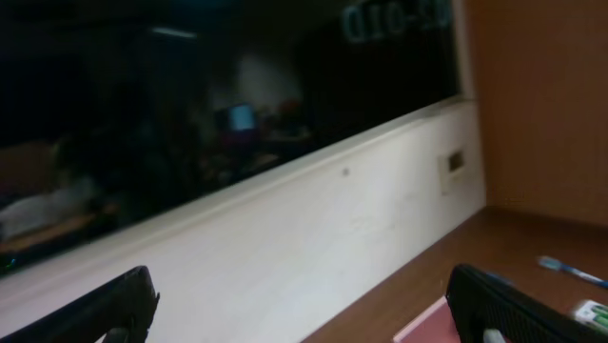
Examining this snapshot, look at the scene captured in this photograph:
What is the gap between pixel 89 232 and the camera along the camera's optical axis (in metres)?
0.489

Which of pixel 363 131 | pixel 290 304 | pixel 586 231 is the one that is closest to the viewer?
pixel 290 304

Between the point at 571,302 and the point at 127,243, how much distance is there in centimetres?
85.5

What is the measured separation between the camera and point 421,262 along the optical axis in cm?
86.0

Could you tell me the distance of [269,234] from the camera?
63.9 cm

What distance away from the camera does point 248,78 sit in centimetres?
59.7

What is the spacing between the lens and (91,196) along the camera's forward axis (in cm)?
48.5

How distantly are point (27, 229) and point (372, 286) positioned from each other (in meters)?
0.721

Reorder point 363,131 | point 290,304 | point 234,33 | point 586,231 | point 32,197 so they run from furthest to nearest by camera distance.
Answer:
point 586,231, point 363,131, point 290,304, point 234,33, point 32,197

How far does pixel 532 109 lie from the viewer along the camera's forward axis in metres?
0.875

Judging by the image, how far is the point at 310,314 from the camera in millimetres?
716

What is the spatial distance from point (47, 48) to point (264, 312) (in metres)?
0.594

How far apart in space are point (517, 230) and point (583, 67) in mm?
455

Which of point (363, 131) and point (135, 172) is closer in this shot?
point (135, 172)

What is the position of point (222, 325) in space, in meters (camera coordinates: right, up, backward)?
(-0.162, -0.304, -0.607)

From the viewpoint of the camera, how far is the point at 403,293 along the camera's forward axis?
0.764 metres

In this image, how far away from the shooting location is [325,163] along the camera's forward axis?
69.2 centimetres

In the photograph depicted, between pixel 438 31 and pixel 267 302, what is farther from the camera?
pixel 438 31

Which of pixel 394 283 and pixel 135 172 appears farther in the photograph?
pixel 394 283

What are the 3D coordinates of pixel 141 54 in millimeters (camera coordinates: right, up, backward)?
(-264, 189, -499)

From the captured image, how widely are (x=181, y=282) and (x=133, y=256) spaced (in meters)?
0.096

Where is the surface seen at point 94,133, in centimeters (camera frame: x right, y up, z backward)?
(-32.6, 5.9, -47.7)

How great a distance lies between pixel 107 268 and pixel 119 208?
9.8cm
